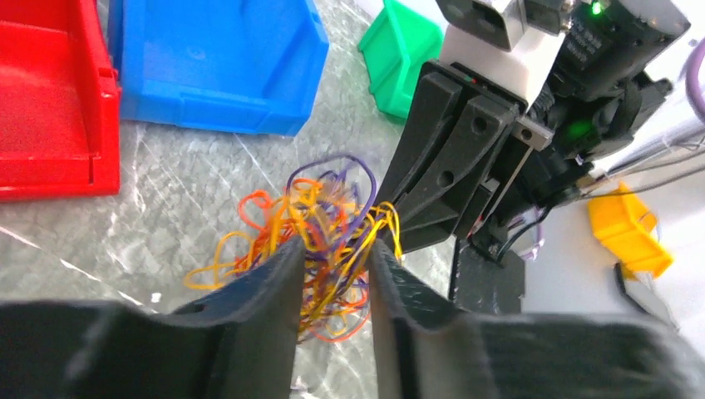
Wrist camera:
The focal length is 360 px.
which closer to hand, the glossy red plastic bin seen at [60, 91] or the blue bin seen at [219, 60] = The glossy red plastic bin.
